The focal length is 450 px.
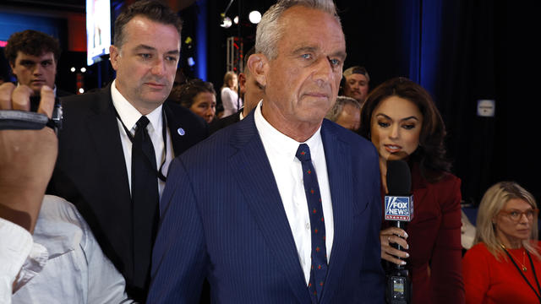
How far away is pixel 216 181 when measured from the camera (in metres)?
1.33

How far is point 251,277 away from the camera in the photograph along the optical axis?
1.28m

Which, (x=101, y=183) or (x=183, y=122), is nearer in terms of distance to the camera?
(x=101, y=183)

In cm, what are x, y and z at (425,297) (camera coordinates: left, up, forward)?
(-69, -65, 201)

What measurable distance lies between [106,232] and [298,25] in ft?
3.30

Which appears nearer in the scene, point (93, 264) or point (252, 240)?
point (93, 264)

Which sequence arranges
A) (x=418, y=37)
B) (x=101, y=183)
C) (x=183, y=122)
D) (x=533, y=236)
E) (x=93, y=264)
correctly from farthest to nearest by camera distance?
1. (x=418, y=37)
2. (x=533, y=236)
3. (x=183, y=122)
4. (x=101, y=183)
5. (x=93, y=264)

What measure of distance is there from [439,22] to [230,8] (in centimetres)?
521

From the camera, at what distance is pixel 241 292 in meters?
1.28

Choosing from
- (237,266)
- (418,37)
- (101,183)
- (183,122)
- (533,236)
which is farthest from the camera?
(418,37)

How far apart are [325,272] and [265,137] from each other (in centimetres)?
46

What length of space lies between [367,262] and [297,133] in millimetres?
513

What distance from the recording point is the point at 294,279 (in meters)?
1.26

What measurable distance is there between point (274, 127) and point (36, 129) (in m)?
0.86

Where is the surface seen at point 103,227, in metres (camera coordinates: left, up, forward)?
(0.61, -0.28, 1.63)

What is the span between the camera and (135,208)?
5.44ft

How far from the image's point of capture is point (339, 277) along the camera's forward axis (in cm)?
134

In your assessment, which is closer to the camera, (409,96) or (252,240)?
(252,240)

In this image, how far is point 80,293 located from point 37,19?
15773 mm

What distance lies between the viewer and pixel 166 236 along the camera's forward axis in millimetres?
1321

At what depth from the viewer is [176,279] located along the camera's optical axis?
129 centimetres

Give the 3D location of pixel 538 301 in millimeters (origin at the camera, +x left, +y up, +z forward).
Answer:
(-1823, -1019, 3043)

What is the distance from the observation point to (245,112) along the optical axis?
282 cm
